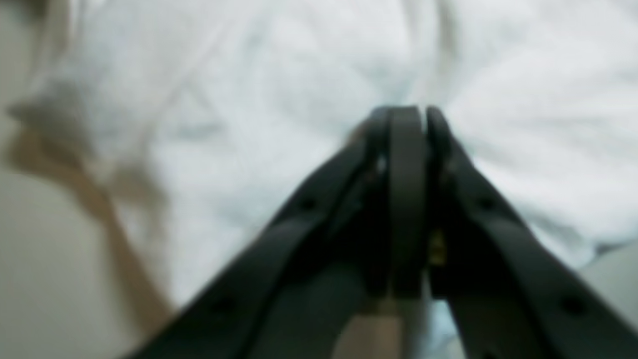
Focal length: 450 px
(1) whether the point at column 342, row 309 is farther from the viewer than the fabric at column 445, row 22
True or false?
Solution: false
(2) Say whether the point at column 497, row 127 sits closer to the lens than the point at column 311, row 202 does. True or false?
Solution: false
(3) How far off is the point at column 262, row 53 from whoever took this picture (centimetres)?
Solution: 12.8 cm.
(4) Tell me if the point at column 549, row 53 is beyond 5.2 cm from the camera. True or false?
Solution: true
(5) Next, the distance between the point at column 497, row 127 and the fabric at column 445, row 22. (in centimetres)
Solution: Roughly 3.5 cm.
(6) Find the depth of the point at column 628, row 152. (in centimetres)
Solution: Approximately 12.5 cm.
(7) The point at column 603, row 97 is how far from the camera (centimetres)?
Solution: 12.7 cm.
